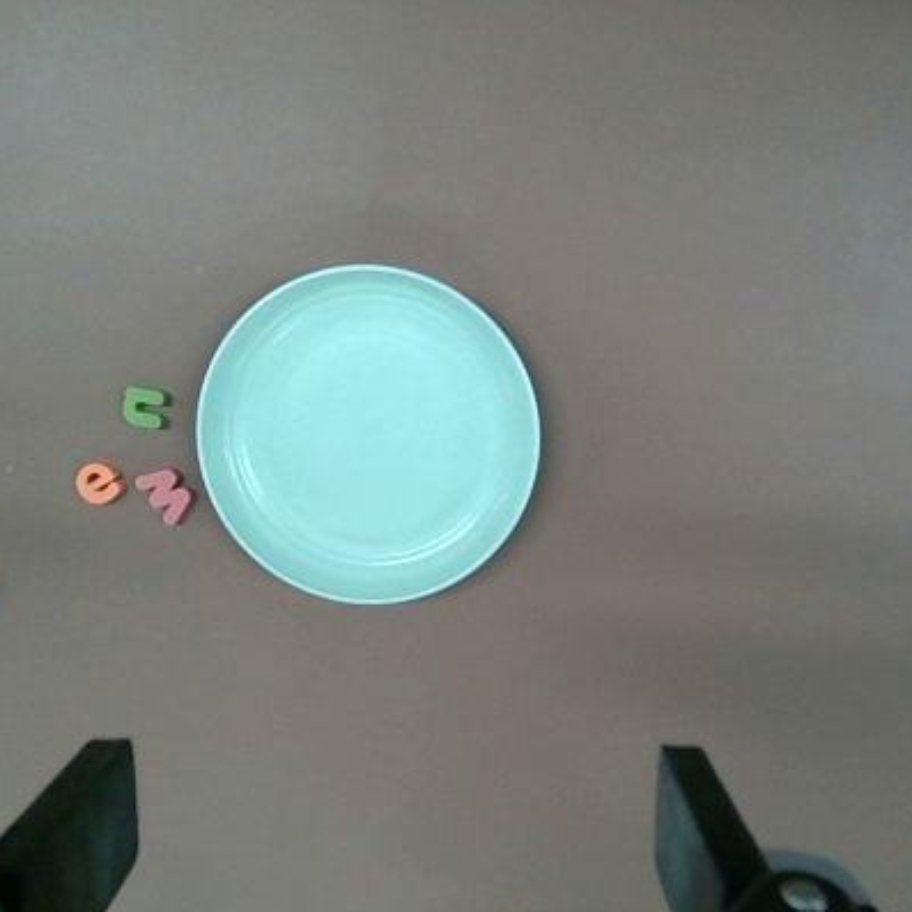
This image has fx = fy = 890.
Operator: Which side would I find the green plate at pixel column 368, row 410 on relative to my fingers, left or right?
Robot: left
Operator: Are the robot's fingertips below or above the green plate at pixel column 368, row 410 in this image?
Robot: below
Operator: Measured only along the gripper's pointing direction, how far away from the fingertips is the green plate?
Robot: 37.3cm
